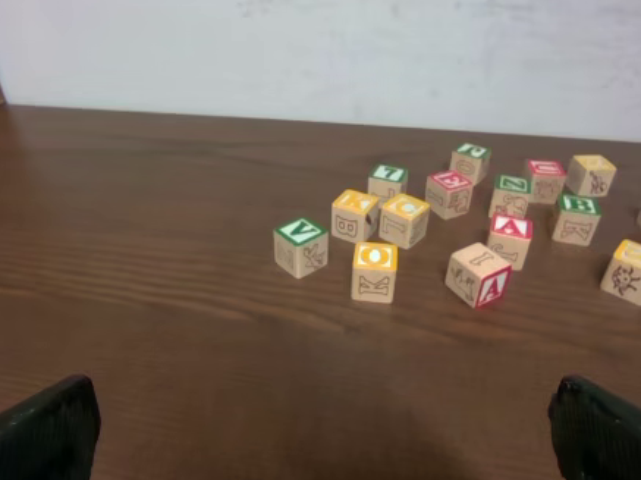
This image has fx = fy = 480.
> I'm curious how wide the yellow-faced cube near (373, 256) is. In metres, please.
roughly 0.029 metres
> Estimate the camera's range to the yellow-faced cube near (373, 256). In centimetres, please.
Depth: 33.0 centimetres.
